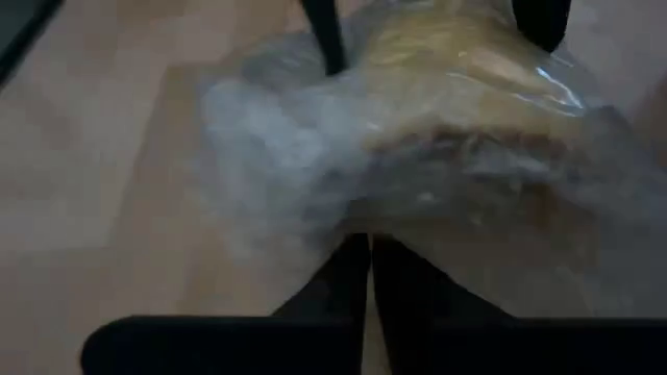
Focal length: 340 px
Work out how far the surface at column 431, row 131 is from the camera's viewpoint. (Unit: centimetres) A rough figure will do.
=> 13 cm.
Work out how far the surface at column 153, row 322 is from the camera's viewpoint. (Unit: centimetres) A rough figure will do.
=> 3 cm.
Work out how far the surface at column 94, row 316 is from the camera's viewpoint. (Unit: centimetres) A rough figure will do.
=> 15 cm.
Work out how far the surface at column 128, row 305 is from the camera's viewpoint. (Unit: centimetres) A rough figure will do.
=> 16 cm.
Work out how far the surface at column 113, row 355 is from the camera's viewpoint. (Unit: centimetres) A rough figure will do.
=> 3 cm.
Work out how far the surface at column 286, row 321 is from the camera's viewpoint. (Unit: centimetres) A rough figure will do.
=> 3 cm.
